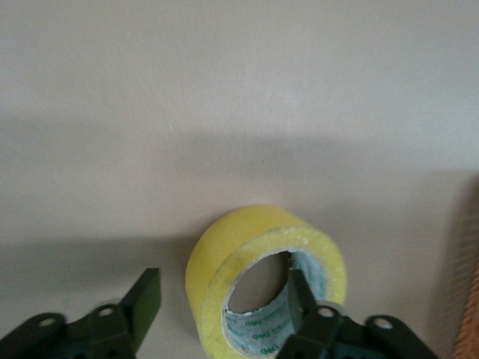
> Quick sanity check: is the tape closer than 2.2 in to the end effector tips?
yes
